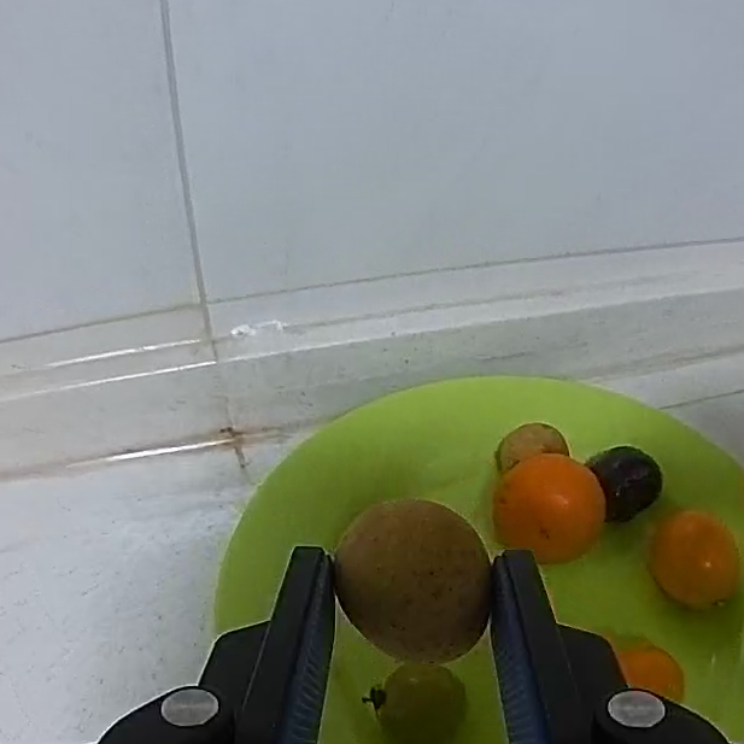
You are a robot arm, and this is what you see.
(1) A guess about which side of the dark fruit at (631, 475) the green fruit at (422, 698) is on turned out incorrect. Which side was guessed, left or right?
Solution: Right
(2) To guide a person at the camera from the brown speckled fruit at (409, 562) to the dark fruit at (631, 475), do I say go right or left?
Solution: Right
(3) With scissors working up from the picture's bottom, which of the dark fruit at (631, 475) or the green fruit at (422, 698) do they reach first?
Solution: The green fruit
